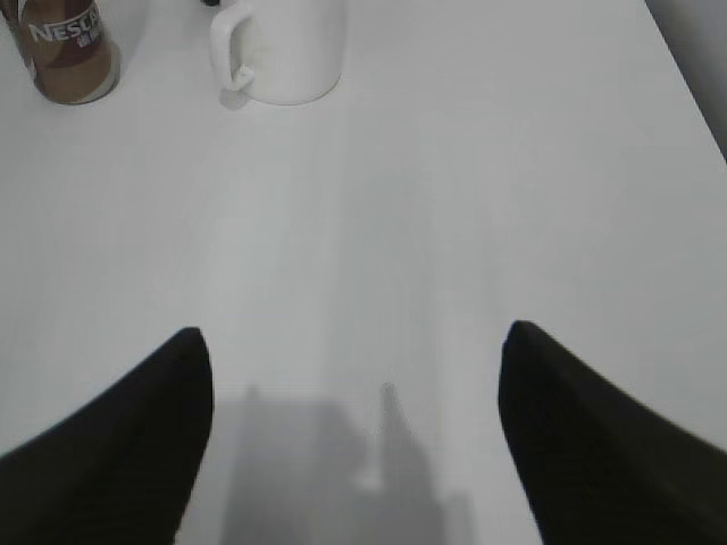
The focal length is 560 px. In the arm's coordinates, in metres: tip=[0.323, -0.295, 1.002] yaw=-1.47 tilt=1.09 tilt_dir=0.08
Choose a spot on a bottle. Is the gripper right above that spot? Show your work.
Bottle: at (72, 59)
Spot straight below the gripper: (339, 536)
Error right in the image ≈ -0.174 m
Error up in the image ≈ 0.266 m
Image right, in the arm's axes = (cos(yaw), sin(yaw)) = (cos(-1.47), sin(-1.47)) = (0.101, -0.995)
Image up, in the arm's axes = (-sin(yaw), cos(yaw)) = (0.995, 0.101)
Move = error right * image right + error up * image up = -0.174 * (0.101, -0.995) + 0.266 * (0.995, 0.101) = (0.247, 0.200) m
Goal = tip + move = (0.323, -0.295) + (0.247, 0.200) = (0.570, -0.095) m
Distance to move = sqrt(0.247^2 + 0.200^2) = 0.318 m
Lined up (within 0.02 m)? 0.318 >= 0.02, so no
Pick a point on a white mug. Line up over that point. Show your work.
White mug: at (286, 42)
Spot straight below the gripper: (339, 536)
Error right in the image ≈ -0.039 m
Error up in the image ≈ 0.278 m
Image right, in the arm's axes = (cos(yaw), sin(yaw)) = (cos(-1.47), sin(-1.47)) = (0.101, -0.995)
Image up, in the arm's axes = (-sin(yaw), cos(yaw)) = (0.995, 0.101)
Move = error right * image right + error up * image up = -0.039 * (0.101, -0.995) + 0.278 * (0.995, 0.101) = (0.273, 0.067) m
Goal = tip + move = (0.323, -0.295) + (0.273, 0.067) = (0.596, -0.228) m
Distance to move = sqrt(0.273^2 + 0.067^2) = 0.281 m
Lined up already (within 0.02 m)? 0.281 >= 0.02, so no
